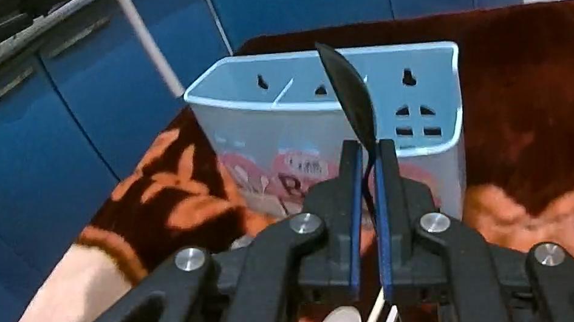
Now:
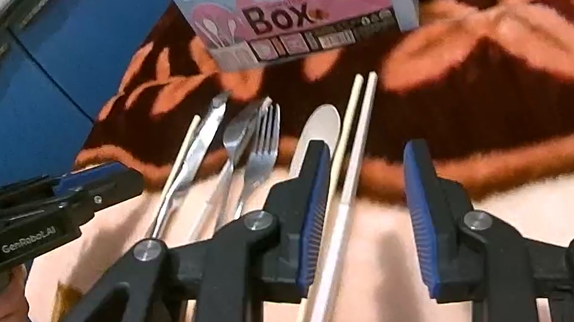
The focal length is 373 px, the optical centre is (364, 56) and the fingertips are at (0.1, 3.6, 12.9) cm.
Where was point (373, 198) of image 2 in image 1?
out of view
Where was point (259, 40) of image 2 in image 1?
[291, 200]
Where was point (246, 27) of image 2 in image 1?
[279, 187]
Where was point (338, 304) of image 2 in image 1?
out of view
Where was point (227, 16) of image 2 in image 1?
[261, 172]
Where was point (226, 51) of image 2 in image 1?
[254, 196]
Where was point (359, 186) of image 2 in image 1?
out of view
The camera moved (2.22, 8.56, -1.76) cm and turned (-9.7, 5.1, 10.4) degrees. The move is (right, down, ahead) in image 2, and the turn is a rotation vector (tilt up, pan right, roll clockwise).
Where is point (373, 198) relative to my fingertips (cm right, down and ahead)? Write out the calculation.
Same point in image 1: out of view, so can't triangulate
Depth by eye ≈ 17.7 cm
Right of the camera ≈ 0.5 cm
Down from the camera ≈ 7.1 cm
From the fingertips = (right, down, depth) - fingertips = (0.5, 7.1, 17.7) - (0.1, 3.6, 12.9) = (0.4, 3.5, 4.8) cm
Between the fingers? no
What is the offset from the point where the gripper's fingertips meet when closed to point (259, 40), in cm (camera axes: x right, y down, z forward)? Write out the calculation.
Same point in image 1: (291, 200)
Lens distortion: too large to triangulate
Depth by eye ≈ 28.8 cm
Right of the camera ≈ -8.3 cm
Down from the camera ≈ -1.3 cm
From the fingertips = (right, down, depth) - fingertips = (-8.3, -1.3, 28.8) - (0.1, 3.6, 12.9) = (-8.4, -4.9, 15.9) cm
Between the fingers? no
